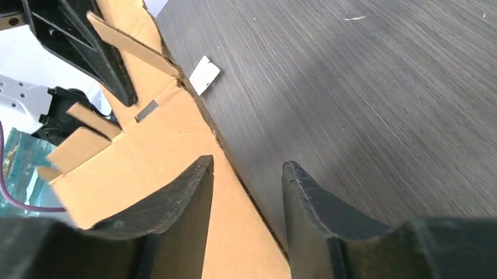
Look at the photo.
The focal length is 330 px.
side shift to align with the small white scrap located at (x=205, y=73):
0.067 m left
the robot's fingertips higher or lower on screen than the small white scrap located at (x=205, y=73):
lower
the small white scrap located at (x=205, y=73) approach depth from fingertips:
0.279 m
